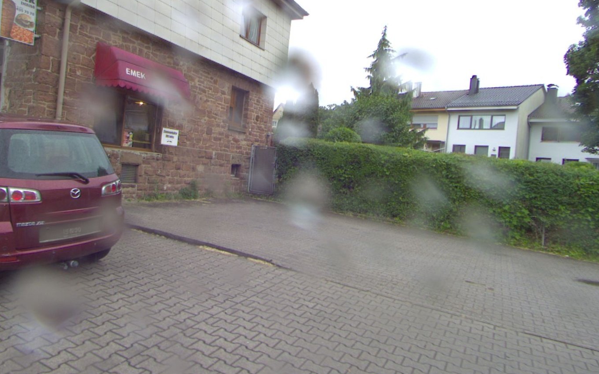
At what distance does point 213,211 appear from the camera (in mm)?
10111

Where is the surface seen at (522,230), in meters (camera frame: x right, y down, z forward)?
(5.59, 1.05, 11.58)

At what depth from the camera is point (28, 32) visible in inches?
294

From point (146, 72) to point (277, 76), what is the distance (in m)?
7.09

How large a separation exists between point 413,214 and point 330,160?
2841 millimetres

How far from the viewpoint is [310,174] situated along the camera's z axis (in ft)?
44.9

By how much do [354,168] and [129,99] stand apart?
6.63 metres

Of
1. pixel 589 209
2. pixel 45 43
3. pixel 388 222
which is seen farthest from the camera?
pixel 388 222

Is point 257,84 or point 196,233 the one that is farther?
point 257,84

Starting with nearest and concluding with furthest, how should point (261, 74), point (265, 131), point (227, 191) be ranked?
point (227, 191) → point (261, 74) → point (265, 131)

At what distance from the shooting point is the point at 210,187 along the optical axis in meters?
12.7

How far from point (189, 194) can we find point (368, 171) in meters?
5.18

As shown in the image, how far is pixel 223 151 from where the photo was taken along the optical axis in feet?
44.0

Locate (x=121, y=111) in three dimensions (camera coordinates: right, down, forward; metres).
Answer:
(-4.16, -1.70, 9.83)

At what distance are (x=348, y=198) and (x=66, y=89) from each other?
8.15m

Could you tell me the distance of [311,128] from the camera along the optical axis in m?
40.2

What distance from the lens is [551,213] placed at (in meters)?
11.2

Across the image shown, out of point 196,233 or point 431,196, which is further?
point 431,196

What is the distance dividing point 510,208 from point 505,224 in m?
0.40

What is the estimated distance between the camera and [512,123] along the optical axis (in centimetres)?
3882

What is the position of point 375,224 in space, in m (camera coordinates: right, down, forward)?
(2.03, 0.96, 12.02)

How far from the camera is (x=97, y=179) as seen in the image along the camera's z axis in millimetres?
4088

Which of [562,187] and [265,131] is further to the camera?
[265,131]
